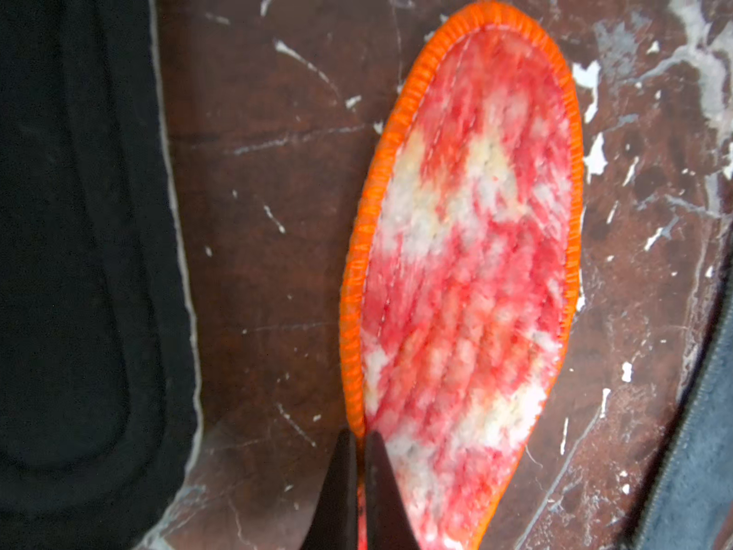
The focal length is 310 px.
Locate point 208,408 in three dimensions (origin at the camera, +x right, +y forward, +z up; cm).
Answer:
(-4.4, 8.5, -3.5)

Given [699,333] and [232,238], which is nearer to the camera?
[232,238]

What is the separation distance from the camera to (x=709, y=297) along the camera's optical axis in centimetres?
13.0

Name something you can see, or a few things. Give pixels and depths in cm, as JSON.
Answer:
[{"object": "mottled red-orange insole", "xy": [470, 238], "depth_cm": 8.7}]

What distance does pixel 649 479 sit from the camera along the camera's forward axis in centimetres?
14.2

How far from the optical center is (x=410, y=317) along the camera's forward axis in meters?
0.088

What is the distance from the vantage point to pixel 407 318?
88mm

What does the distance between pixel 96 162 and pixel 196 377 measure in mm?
47

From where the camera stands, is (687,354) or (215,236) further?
(687,354)

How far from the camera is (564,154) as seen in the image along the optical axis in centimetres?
9.1

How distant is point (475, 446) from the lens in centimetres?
9.8

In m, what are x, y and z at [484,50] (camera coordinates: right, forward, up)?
(0.030, 0.079, 0.054)

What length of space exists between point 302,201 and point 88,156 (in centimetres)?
4.4

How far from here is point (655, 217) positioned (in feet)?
0.375

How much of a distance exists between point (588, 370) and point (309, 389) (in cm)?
10.6

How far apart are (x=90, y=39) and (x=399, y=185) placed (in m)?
0.069

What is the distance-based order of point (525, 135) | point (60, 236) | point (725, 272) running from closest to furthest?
point (60, 236)
point (525, 135)
point (725, 272)

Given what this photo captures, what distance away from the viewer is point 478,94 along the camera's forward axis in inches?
3.17
